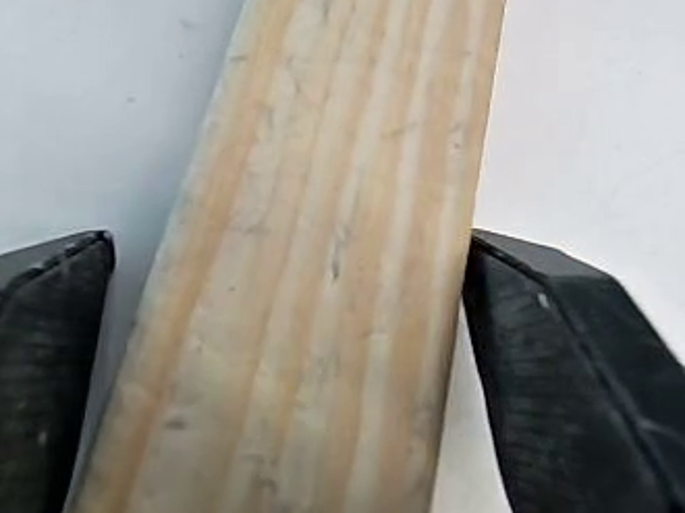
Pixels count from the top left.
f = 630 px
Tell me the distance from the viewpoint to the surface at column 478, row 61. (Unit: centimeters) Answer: 11cm
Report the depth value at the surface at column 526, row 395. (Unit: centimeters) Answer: 8cm
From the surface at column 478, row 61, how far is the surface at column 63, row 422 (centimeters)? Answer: 8cm
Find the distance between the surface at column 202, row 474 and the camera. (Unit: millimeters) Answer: 76mm
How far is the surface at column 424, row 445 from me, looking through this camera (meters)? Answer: 0.08m
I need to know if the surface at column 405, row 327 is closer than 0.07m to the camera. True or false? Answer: false
